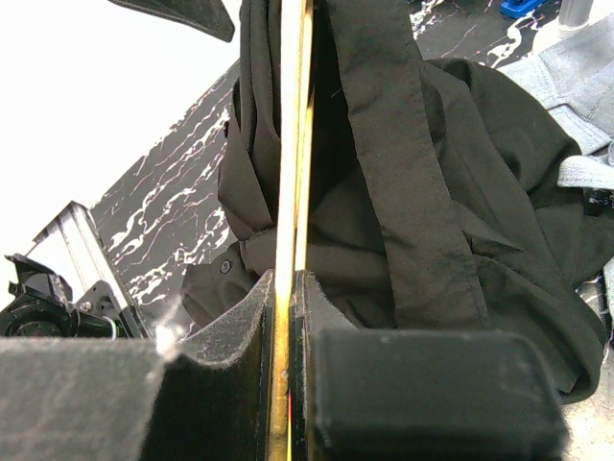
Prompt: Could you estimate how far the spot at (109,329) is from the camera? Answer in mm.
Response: 433 mm

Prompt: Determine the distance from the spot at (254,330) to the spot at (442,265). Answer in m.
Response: 0.138 m

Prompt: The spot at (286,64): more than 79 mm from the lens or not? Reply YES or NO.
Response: YES

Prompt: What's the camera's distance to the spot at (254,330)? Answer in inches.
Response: 3.4 in

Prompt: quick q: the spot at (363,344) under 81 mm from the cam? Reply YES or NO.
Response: YES

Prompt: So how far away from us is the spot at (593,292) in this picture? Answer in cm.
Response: 27.3 cm

